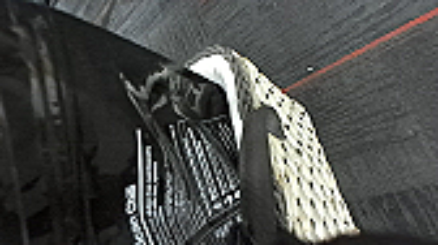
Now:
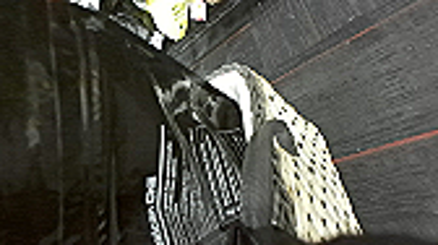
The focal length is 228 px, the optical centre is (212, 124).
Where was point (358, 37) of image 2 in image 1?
out of view
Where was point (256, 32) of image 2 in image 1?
out of view
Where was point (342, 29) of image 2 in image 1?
out of view
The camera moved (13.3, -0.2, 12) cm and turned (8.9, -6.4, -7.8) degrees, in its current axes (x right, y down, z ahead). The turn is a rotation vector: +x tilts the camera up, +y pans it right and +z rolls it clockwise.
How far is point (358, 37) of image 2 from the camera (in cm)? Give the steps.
Same point in image 1: out of view, so can't triangulate
Estimated depth ≈ 64.9 cm
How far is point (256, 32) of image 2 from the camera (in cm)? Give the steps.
Same point in image 1: out of view, so can't triangulate
Estimated depth ≈ 89.5 cm
